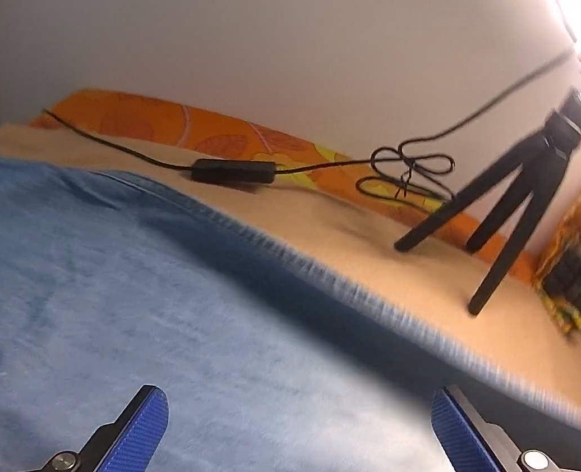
camera range to the inline switch box at (234, 171) (centimetres): 27
the pants at (93, 300) observed depth (centimetres): 18
pixel (190, 86) or the tan bed cover at (418, 266) in front: tan bed cover at (418, 266)
range pixel (409, 383) to the tan bed cover at (418, 266) (centimetres): 11
the small black tripod at (502, 210) distance from lens (centimetres): 27
